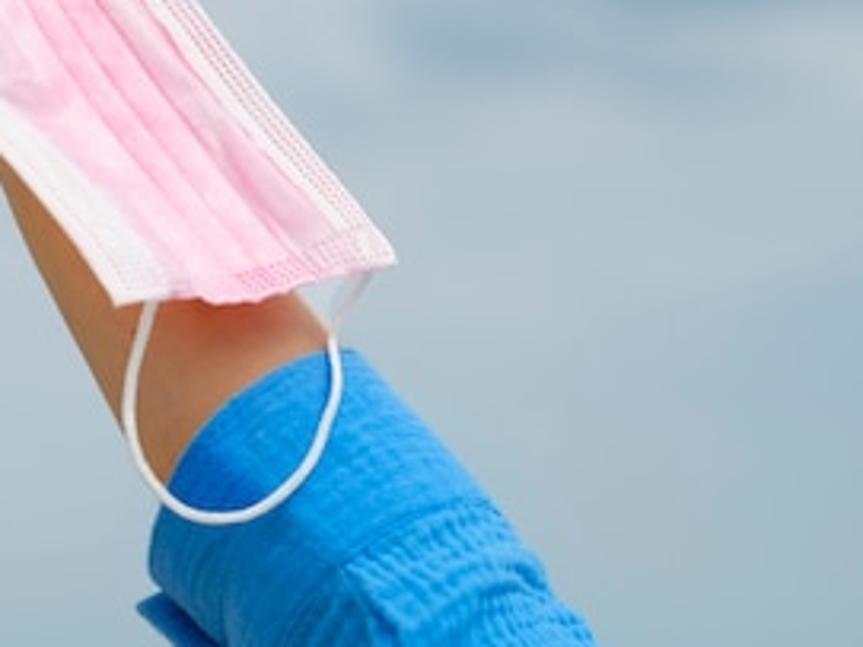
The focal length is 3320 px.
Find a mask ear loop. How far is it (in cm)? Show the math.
Location: (313, 441)
Opposite edges: (138, 470), (342, 361)
Size in the image = √((342 − 138)² + (470 − 361)²) = 231 px
Actual size ≈ 6.9 cm
Distance from the camera = focal length × actual size ÷ size in the image = 3320 × 6.9 ÷ 231 = 99.2 cm
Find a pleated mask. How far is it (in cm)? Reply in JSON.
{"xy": [106, 87], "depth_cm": 109.3}
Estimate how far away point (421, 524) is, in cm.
91.1
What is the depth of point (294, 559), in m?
0.904
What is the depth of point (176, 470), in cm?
92.5
